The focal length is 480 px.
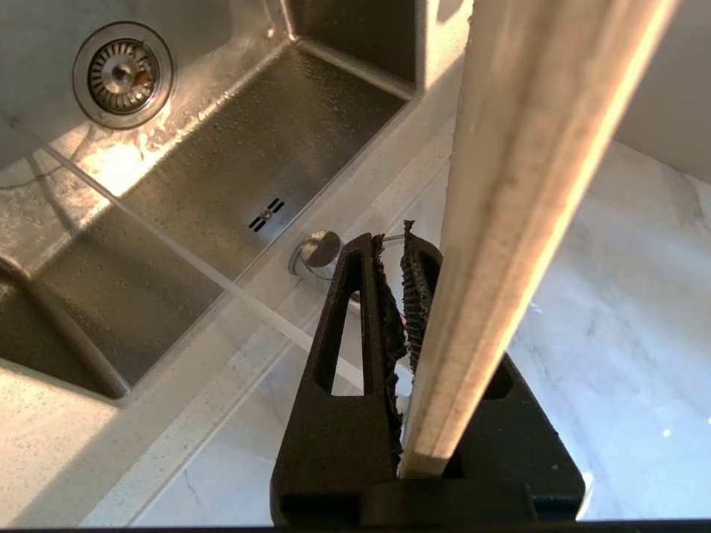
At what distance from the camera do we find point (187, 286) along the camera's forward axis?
20.84 inches

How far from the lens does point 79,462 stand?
447 mm

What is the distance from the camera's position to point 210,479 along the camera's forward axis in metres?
0.53

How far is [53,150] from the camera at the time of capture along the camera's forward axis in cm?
45.6

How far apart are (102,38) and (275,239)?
0.27 meters

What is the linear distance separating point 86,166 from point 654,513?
0.71 metres

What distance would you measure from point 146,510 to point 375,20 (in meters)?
0.62

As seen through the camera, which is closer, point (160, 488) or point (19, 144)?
point (19, 144)

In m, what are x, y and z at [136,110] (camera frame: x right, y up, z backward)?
(-0.255, 0.181, -0.544)

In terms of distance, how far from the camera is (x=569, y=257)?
615 millimetres

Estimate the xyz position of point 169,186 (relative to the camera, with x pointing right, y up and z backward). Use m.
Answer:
(-0.232, 0.100, -0.584)

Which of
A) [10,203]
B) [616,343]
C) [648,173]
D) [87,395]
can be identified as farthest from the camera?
[648,173]

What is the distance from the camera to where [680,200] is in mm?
638

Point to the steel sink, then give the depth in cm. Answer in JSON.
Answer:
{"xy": [205, 169], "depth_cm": 59.1}

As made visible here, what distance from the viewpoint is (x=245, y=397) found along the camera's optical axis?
1.850 ft

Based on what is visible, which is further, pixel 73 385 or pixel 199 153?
pixel 199 153

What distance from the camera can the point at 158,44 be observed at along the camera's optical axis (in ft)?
1.71

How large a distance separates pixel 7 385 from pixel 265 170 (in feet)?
1.16
